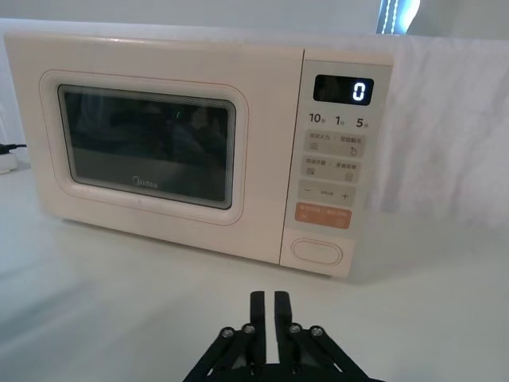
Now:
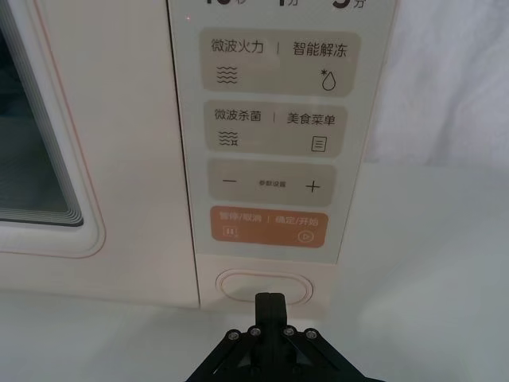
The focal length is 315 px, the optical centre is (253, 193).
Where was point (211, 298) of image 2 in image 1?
[287, 256]
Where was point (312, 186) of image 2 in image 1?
[344, 196]
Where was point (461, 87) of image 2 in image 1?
[464, 166]
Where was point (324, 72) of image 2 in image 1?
[352, 148]
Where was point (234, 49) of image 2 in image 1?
[318, 137]
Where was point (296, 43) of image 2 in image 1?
[342, 137]
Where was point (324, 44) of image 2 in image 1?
[352, 138]
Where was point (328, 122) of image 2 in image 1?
[353, 168]
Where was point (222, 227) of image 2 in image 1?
[300, 213]
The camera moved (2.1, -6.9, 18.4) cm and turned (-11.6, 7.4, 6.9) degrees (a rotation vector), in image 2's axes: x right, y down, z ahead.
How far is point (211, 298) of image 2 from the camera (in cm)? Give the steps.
Match in image 1: (287, 256)
Lens distortion: small
Without the rotation = (287, 256) rotated by (11.6, -7.4, -6.9) degrees = (249, 189)
Disparity in y = 189 - 298 = -109 px
Pixels from centre = 189 - 193 = -4 px
Depth = (focal length * move down - pixels from centre * move ahead) / disparity = (315 * (-6.9) - (-4) * 18.4) / (-109) = (-2173.5 - (-73.6)) / (-109) = -2099.9 / (-109) = 19.3 cm
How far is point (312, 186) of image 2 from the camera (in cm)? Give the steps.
Match in image 1: (344, 196)
Lens distortion: small
Without the rotation = (344, 196) rotated by (11.6, -7.4, -6.9) degrees = (299, 124)
Disparity in y = 124 - 186 = -62 px
Pixels from centre = 124 - 193 = -69 px
Depth = (focal length * move down - pixels from centre * move ahead) / disparity = (315 * (-6.9) - (-69) * 18.4) / (-62) = (-2173.5 - (-1269.6)) / (-62) = -903.9 / (-62) = 14.6 cm
